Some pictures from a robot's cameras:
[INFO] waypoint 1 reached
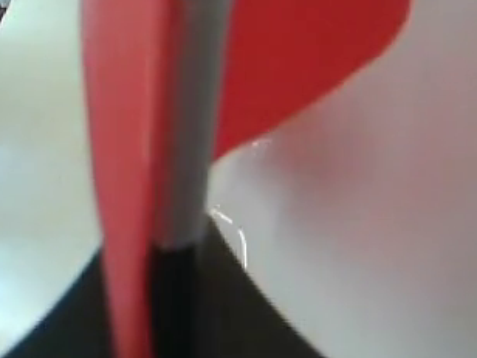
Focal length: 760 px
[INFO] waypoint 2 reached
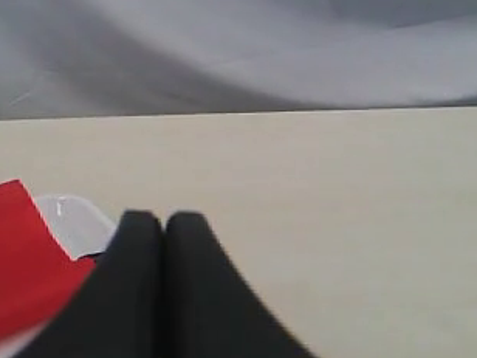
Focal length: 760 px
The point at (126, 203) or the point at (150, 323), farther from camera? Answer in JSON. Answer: {"estimate": "point at (126, 203)"}
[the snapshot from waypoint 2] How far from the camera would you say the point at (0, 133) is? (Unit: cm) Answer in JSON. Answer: {"estimate_cm": 65.5}
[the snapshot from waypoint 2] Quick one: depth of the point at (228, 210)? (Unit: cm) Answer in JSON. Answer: {"estimate_cm": 56.6}
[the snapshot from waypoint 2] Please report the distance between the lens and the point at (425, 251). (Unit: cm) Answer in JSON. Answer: {"estimate_cm": 53.3}
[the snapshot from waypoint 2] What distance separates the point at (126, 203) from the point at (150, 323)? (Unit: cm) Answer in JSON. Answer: {"estimate_cm": 48.2}
